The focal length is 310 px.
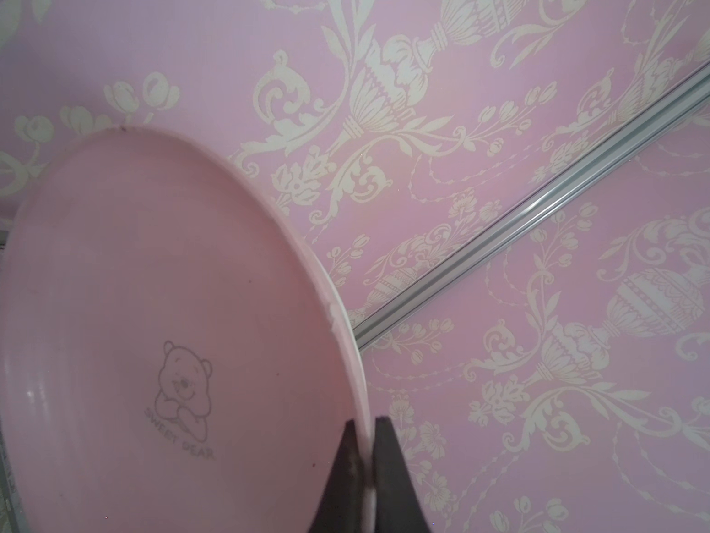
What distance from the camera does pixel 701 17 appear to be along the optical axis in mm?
345

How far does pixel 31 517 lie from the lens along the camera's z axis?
15.3 cm

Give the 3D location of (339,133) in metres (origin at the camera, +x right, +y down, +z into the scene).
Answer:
(-0.014, -0.120, 0.295)

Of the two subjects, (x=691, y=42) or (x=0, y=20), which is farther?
(x=691, y=42)

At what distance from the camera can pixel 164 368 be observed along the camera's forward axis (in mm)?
146

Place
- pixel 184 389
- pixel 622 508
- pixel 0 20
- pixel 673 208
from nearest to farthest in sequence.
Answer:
pixel 184 389 → pixel 0 20 → pixel 622 508 → pixel 673 208

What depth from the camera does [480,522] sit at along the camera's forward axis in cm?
43.2

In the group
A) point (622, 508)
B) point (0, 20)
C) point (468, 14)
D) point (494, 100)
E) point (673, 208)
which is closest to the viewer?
point (0, 20)

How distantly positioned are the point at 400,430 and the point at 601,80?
1.814 ft

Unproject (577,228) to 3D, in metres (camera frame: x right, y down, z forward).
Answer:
(0.347, -0.055, 0.465)

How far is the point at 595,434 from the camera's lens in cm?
39.0

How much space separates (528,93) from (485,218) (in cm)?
18.8

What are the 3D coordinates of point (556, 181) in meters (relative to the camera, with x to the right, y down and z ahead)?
(0.317, -0.124, 0.469)

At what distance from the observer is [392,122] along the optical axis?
0.306 m

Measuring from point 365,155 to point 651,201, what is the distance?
42.5cm

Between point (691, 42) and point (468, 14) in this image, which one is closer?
point (468, 14)

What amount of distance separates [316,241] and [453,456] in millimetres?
372

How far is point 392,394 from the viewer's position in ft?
1.826

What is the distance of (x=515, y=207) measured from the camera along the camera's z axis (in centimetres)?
49.4

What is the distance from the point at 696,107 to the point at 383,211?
1.548ft

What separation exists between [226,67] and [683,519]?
61.3 cm

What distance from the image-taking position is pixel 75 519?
15.6 centimetres

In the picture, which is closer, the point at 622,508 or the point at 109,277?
the point at 109,277
